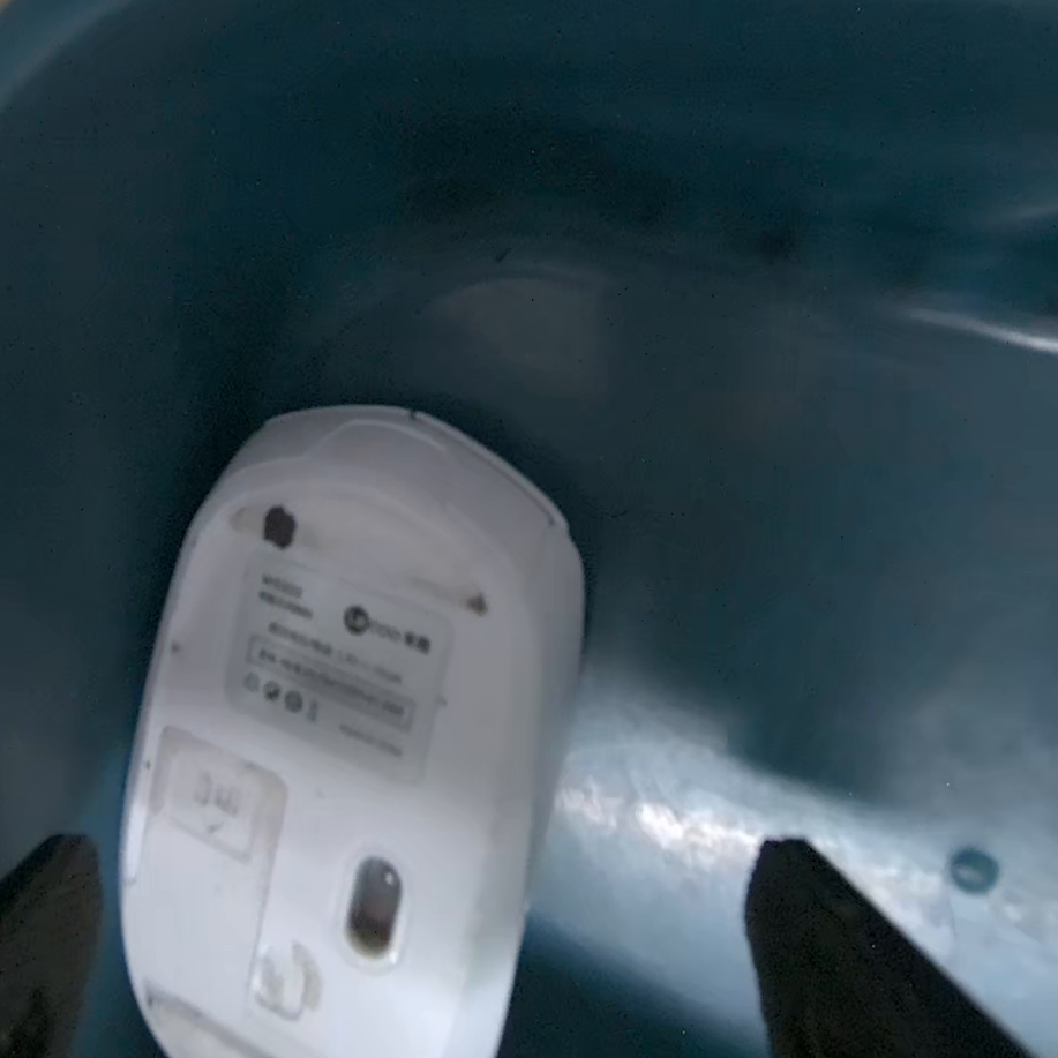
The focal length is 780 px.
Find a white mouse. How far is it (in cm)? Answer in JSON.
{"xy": [355, 759], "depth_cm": 8.9}
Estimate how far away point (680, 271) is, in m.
0.096
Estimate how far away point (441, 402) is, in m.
0.108
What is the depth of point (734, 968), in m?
0.112
